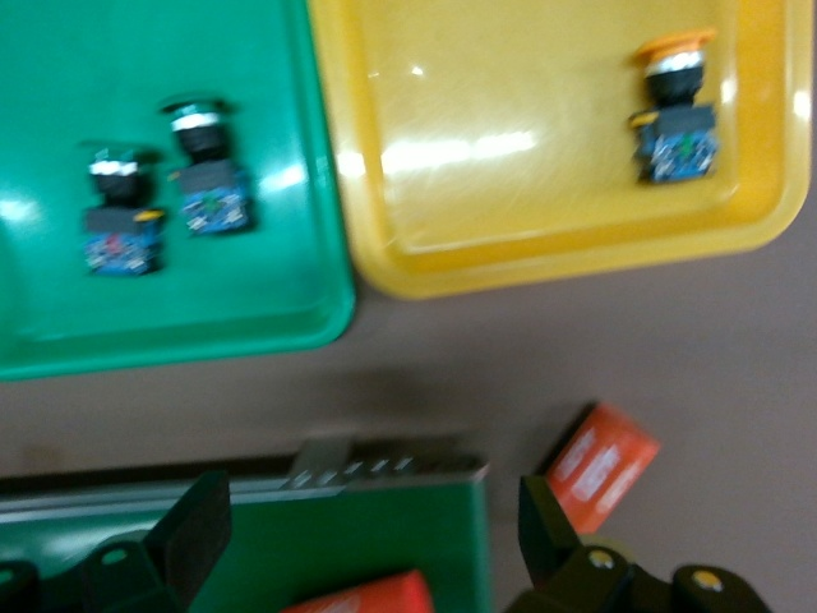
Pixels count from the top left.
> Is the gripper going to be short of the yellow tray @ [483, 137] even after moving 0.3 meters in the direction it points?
no
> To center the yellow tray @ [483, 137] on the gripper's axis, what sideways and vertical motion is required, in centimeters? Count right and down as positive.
(5.6, -14.8)
